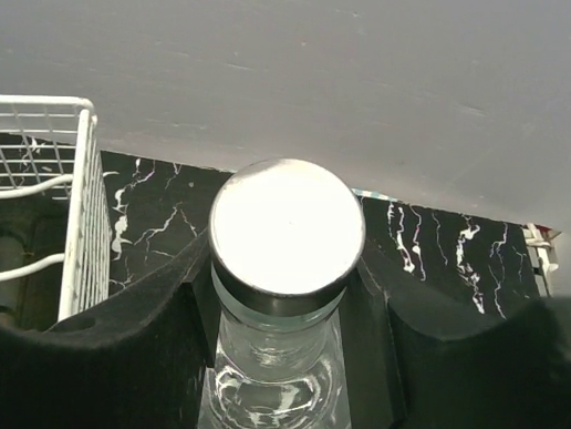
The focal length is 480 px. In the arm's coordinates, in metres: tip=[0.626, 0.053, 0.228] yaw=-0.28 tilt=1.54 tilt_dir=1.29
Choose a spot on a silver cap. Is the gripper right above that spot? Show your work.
Silver cap: at (287, 225)
Going straight down, the gripper lands at: (281, 233)
Gap right in the picture: about -0.006 m
Gap up in the picture: about -0.018 m
Picture right, in the arm's axes = (cos(yaw), sin(yaw)) = (cos(-0.28), sin(-0.28)) = (0.961, -0.276)
Picture up, in the arm's axes = (-sin(yaw), cos(yaw)) = (0.276, 0.961)
Move = gap right * picture right + gap up * picture up = -0.006 * (0.961, -0.276) + (-0.018) * (0.276, 0.961) = (-0.011, -0.016) m
Goal = tip + move = (0.626, 0.053) + (-0.011, -0.016) = (0.615, 0.037) m
Length of the move = sqrt((-0.011)^2 + (-0.016)^2) = 0.019 m
Lined up (within 0.02 m)? 0.019 < 0.02, so yes
